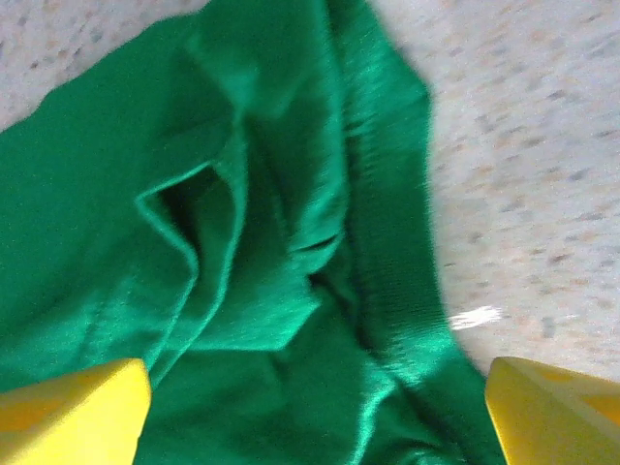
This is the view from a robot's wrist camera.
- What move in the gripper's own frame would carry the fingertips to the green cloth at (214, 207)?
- 0.031 meters to the left, then 0.028 meters up, then 0.041 meters forward
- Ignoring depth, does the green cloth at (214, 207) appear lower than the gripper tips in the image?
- no
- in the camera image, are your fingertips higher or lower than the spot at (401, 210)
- lower
